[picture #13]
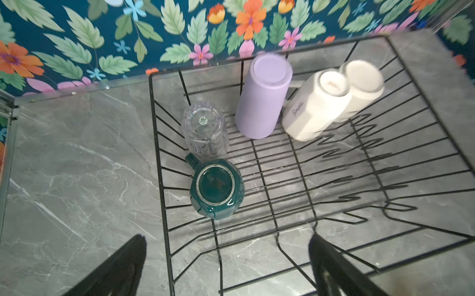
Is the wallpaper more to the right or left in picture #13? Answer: Left
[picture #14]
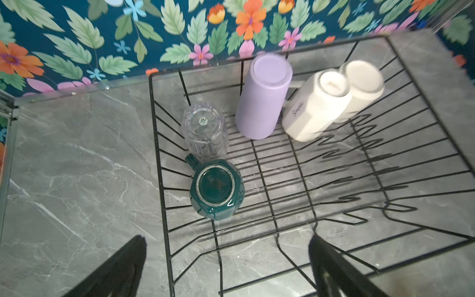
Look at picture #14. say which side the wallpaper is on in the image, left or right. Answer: Left
